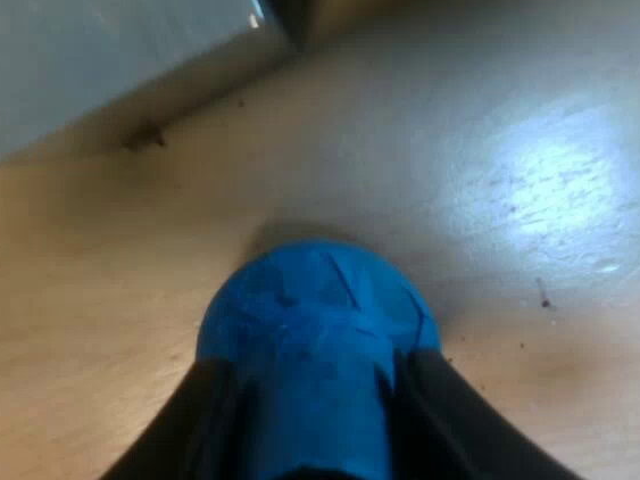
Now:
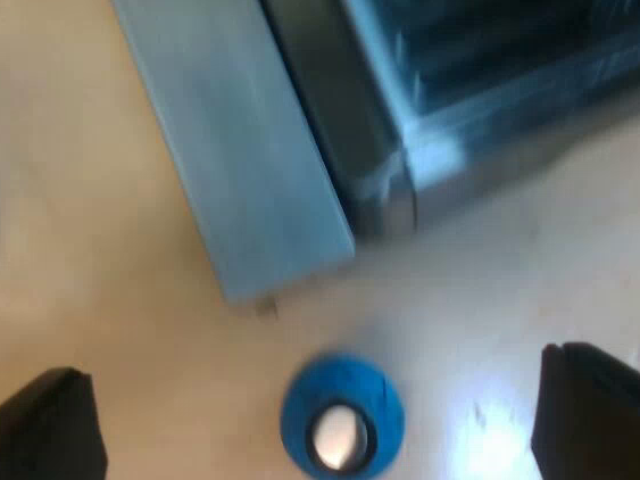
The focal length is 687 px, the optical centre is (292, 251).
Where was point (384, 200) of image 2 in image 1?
out of view
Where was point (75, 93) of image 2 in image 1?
out of view
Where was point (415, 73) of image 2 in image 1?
out of view
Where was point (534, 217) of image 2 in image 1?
out of view
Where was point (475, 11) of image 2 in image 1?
out of view
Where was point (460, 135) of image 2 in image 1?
out of view
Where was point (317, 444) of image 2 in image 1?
hidden
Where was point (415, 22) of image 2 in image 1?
out of view
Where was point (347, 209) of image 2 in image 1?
out of view
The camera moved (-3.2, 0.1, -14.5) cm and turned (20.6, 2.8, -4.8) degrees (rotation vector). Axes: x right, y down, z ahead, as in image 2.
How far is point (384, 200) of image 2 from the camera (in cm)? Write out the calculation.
Match in image 1: out of view, so can't triangulate
Depth: about 24.9 cm
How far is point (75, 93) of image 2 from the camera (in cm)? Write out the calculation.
Match in image 1: out of view, so can't triangulate
Depth: about 32.5 cm
